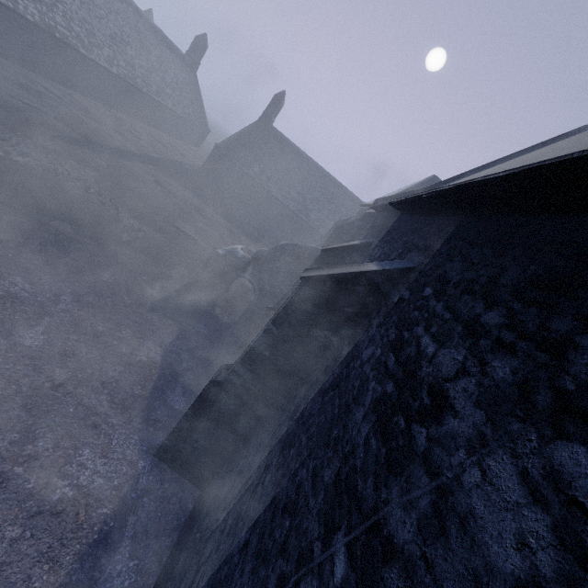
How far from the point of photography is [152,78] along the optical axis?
3231 centimetres

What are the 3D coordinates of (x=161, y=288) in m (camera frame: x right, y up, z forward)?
(-4.75, 0.18, 10.52)

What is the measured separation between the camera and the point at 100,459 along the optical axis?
5266mm

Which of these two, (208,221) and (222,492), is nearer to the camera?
(222,492)

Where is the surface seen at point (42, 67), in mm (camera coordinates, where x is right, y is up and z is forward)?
(-18576, 16742, 21734)

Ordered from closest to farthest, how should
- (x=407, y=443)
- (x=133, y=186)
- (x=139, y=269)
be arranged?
1. (x=407, y=443)
2. (x=139, y=269)
3. (x=133, y=186)

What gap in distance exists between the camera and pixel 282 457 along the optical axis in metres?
3.62

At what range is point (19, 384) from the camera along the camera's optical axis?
537cm

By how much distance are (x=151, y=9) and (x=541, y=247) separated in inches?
3336

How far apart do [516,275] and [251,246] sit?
68.7ft

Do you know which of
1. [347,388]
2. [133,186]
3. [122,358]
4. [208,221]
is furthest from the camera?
[208,221]

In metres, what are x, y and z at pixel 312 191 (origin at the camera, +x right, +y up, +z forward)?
(2.36, 12.85, 36.88)

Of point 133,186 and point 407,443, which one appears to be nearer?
point 407,443

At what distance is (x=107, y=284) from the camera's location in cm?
890

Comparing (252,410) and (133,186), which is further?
(133,186)

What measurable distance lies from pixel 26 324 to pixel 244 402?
203 inches

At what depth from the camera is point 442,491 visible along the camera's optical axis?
1.56 metres

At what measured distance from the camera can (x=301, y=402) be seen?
14.3ft

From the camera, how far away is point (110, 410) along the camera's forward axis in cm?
606

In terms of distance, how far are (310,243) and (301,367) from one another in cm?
3161

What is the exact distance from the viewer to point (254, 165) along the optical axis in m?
35.0

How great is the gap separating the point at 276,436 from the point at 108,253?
30.1 feet

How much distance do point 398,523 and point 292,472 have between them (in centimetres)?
170
